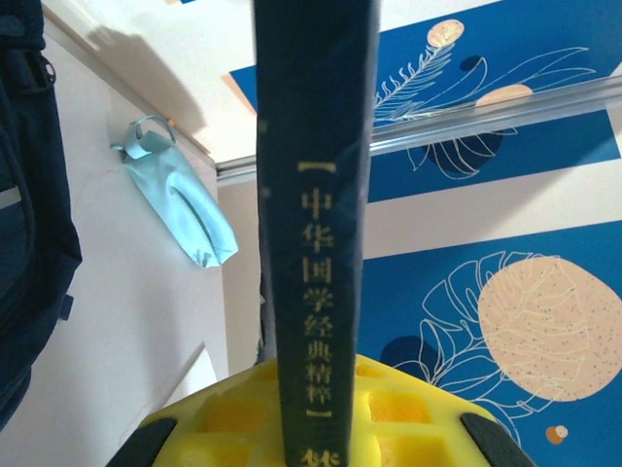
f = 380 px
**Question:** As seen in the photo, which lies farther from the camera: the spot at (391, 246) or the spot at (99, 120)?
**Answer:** The spot at (391, 246) lies farther out.

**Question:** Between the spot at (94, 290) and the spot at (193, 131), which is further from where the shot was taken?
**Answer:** the spot at (193, 131)

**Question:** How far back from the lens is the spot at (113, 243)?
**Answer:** About 43.9cm.

